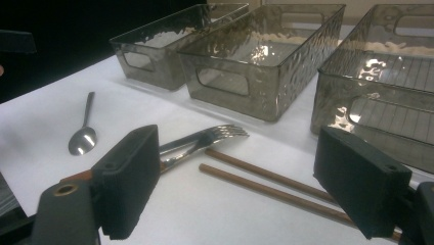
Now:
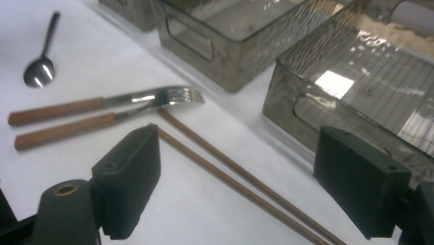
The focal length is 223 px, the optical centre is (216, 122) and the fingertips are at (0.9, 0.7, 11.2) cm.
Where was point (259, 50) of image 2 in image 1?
[290, 77]
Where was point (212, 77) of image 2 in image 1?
[249, 112]
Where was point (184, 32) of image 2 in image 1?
[216, 77]
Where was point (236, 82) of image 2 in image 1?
[275, 110]
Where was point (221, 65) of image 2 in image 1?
[259, 97]
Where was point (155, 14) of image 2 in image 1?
[184, 71]
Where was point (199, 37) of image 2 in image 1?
[232, 77]
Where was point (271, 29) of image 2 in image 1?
[298, 55]
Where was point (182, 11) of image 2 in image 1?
[213, 58]
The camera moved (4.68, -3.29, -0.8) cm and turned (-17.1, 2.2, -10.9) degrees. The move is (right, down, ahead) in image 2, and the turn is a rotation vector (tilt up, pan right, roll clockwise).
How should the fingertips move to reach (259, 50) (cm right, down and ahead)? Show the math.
Match in image 1: (290, 77)
Lens distortion: small
Corrected for the turn = (290, 77) rotated by (17.1, -2.2, 10.9) degrees = (302, 19)
Shift in x = 302 - 259 = 43 px
Pixels from centre = 302 - 216 = 86 px
Depth = (focal length · move right - pixels from centre · move ahead) / shift = (223 · 4.68 - 86 · (-0.8)) / 43 = (1043.64 - (-68.8)) / 43 = 1112.44 / 43 = 25.9 cm
Right of the camera = (x - centre x) · depth / focal length = (259 - 216) · 25.9 / 223 = 5.0 cm
Down from the camera = (y - centre y) · depth / focal length = (50 - 122) · 25.9 / 223 = -8.4 cm
From the fingertips = (right, down, depth) - fingertips = (5.0, -8.4, 25.9) - (0.9, 0.7, 11.2) = (4.1, -9.1, 14.7) cm
Would the fingertips close on that exact spot? no
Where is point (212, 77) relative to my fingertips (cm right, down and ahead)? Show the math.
Match in image 1: (249, 112)
Lens distortion: small
Corrected for the turn = (249, 112) rotated by (17.1, -2.2, 10.9) degrees = (250, 49)
Shift in x = 250 - 212 = 38 px
Pixels from centre = 250 - 216 = 34 px
Depth = (focal length · move right - pixels from centre · move ahead) / shift = (223 · 4.68 - 34 · (-0.8)) / 38 = (1043.64 - (-27.2)) / 38 = 1070.84 / 38 = 28.2 cm
Right of the camera = (x - centre x) · depth / focal length = (212 - 216) · 28.2 / 223 = -0.5 cm
Down from the camera = (y - centre y) · depth / focal length = (77 - 122) · 28.2 / 223 = -5.7 cm
From the fingertips = (right, down, depth) - fingertips = (-0.5, -5.7, 28.2) - (0.9, 0.7, 11.2) = (-1.4, -6.4, 17.0) cm
Would the fingertips close on that exact spot? no
